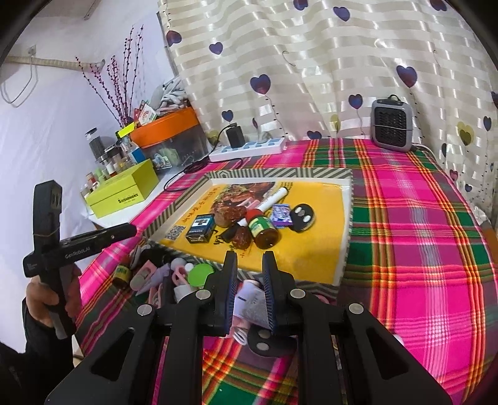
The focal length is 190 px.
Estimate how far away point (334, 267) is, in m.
0.194
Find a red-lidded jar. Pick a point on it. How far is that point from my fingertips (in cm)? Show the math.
Where the fingertips would meet: pixel (249, 261), depth ≈ 12.9 cm
Red-lidded jar: pixel (265, 235), depth ≈ 23.4 cm
Forward = object depth − fingertip depth = 23.4 − 12.9 = 10.5 cm
Right of the fingertips ≈ 2.0 cm
Down from the fingertips ≈ -0.4 cm
Distance = √(forward² + right² + down²) = √(10.5² + 2.0² + (-0.4)²) = 10.7 cm
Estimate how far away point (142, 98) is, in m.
0.735
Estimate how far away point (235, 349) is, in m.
0.150
